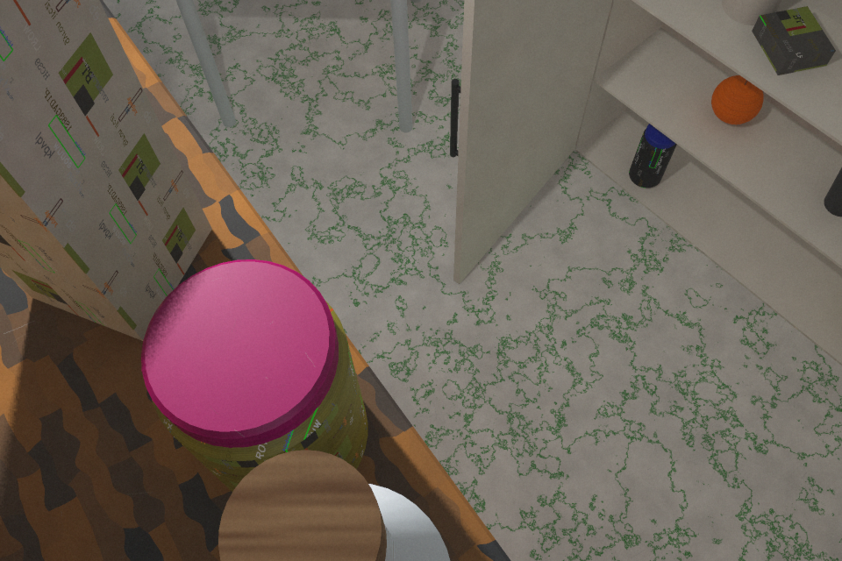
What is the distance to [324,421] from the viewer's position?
29.0 centimetres

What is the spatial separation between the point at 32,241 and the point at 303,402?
151 mm

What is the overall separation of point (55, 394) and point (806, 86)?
111.3cm

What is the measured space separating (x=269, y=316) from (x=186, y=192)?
145 millimetres

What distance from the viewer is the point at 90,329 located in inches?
16.45

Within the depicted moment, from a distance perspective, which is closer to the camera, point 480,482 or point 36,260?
point 36,260

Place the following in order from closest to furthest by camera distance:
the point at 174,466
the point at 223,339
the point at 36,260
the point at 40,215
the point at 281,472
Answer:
the point at 281,472 → the point at 223,339 → the point at 40,215 → the point at 36,260 → the point at 174,466

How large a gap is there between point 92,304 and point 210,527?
0.124 metres

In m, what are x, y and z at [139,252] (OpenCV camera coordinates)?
(-0.137, -0.013, 0.381)

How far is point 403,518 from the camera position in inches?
8.41

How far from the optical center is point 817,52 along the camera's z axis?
1.134m

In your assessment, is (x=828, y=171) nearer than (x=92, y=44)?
No

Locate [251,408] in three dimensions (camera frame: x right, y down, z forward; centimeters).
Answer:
(-5.9, 4.5, 27.2)

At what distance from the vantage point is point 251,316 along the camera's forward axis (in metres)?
0.288

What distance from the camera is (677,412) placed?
136.7 cm

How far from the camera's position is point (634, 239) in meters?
1.528

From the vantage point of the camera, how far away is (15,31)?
26.3 centimetres
